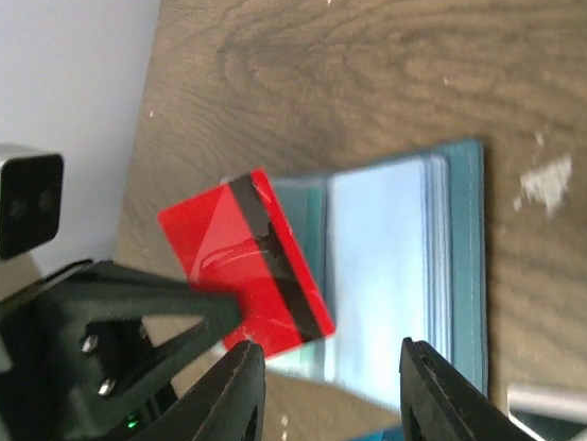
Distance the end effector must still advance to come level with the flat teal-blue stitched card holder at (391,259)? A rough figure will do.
I'd say 7 cm.
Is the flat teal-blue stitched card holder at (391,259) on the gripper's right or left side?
Should be right.
